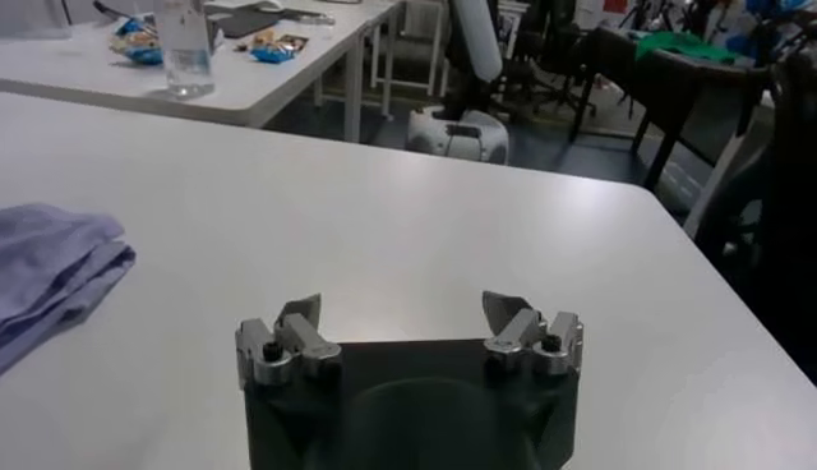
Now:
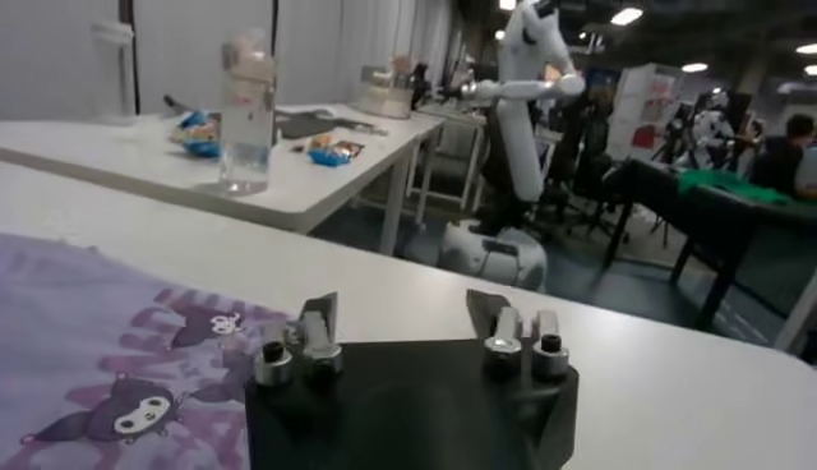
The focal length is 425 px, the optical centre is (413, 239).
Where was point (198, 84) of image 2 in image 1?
out of view
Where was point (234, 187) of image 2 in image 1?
[183, 91]
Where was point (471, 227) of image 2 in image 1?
[434, 113]
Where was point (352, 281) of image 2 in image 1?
[291, 160]
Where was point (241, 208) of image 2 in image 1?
[193, 110]
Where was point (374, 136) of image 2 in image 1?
[321, 26]
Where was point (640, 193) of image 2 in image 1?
[601, 63]
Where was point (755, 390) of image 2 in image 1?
[600, 211]
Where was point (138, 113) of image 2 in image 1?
[70, 23]
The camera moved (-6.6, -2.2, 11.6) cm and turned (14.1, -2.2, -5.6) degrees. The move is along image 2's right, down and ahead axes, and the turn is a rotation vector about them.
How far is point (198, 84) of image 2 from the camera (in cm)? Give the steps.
Same point in image 1: out of view, so can't triangulate
Depth ≈ 225.7 cm
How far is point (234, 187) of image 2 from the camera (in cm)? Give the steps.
Same point in image 1: (183, 91)
Lens distortion: small
Without the rotation = (183, 91) rotated by (-14.1, 2.2, 5.6) degrees = (225, 184)
Parallax in x = 225 - 234 = -9 px, too small to triangulate
Depth ≈ 60.1 cm
